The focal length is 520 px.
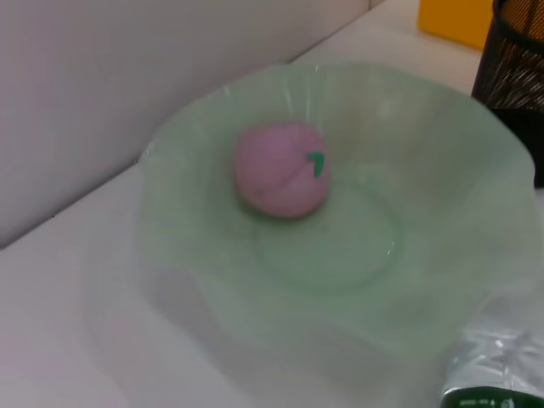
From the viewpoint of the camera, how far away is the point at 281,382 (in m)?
0.263

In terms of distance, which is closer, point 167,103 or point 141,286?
point 141,286

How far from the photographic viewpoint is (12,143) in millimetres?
304

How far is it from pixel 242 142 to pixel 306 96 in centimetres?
7.3

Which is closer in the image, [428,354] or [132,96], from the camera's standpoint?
[428,354]

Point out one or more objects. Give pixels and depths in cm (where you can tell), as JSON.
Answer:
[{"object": "pink peach", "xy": [282, 170], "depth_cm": 30.7}, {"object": "green glass fruit plate", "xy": [196, 256]}]

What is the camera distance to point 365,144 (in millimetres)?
363

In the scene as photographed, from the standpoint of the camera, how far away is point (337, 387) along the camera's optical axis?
0.853ft

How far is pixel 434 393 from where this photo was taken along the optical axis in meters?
0.257

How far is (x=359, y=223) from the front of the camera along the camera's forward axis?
0.332m

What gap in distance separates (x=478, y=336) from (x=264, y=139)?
159mm

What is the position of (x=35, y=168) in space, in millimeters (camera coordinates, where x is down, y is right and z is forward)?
(-23, -143, 325)

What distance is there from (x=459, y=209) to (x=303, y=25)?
0.224 meters

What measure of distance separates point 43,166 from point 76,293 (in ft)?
0.277

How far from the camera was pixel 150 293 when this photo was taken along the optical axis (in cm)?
30.3

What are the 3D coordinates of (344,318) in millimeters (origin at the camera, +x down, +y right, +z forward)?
(62, 43, 286)

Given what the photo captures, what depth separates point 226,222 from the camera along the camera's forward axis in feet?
1.096

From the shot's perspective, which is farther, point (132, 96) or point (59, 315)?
point (132, 96)
